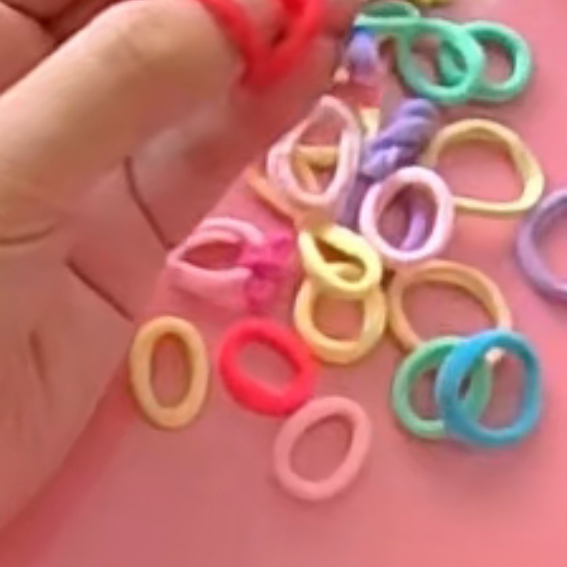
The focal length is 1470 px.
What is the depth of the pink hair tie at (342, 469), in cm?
29.3
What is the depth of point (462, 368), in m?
0.289
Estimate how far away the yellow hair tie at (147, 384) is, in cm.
30.2
